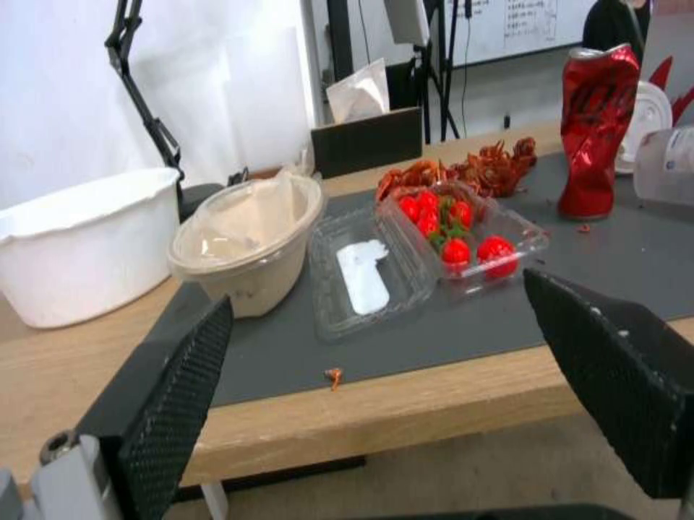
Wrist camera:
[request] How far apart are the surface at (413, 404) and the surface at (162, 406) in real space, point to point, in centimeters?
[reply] About 17.7 cm, straight-line.
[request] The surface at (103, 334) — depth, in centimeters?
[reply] 37.2 cm or so.
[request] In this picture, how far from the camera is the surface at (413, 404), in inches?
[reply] Depth: 8.9 in.
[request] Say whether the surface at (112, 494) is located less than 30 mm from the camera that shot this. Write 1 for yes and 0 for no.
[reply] 0
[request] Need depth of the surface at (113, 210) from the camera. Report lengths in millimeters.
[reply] Approximately 374 mm.
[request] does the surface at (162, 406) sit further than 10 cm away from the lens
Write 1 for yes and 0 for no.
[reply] 0
